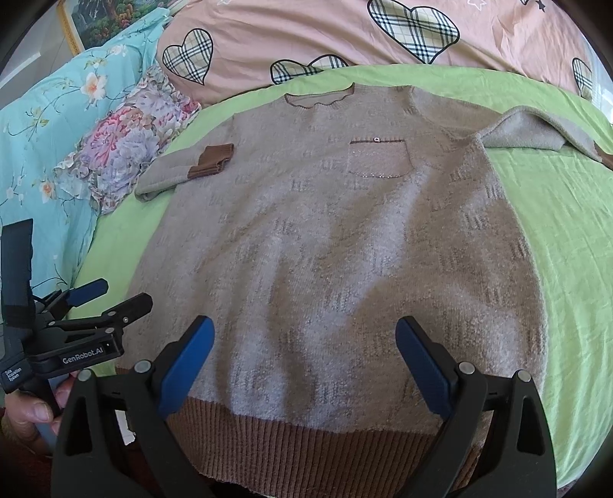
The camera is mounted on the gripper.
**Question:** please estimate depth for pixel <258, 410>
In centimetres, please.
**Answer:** 13.3 cm

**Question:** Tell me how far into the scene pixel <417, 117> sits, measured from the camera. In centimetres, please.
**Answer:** 28.9 cm

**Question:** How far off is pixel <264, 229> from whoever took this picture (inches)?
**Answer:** 8.7 in

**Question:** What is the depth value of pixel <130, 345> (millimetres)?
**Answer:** 194 mm

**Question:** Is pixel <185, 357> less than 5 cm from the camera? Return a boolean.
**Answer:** false

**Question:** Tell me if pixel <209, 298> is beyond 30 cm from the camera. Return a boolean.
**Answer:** false

